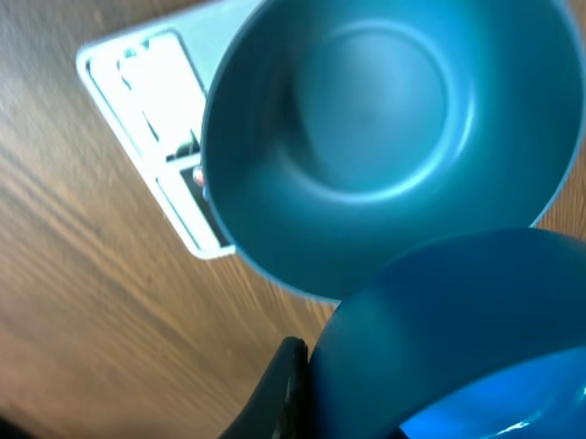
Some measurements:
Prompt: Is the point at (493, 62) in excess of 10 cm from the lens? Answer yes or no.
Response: yes

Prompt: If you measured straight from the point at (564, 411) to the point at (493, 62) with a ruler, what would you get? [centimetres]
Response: around 15.6 cm

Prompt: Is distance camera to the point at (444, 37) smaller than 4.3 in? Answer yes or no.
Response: no

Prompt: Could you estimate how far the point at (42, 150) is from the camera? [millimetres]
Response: around 257 mm

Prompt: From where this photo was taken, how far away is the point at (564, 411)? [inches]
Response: around 3.8 in

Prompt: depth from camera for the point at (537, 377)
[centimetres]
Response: around 9.8 cm

